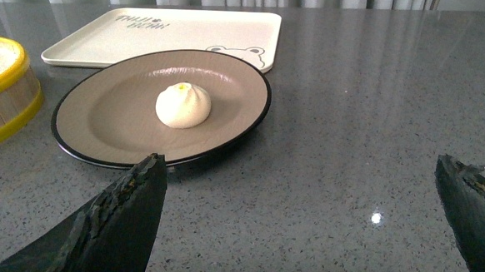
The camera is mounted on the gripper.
How far must the jaws travel forward to reach the level of the bun?
20.5cm.

Align with the bun: left or right?
Left.

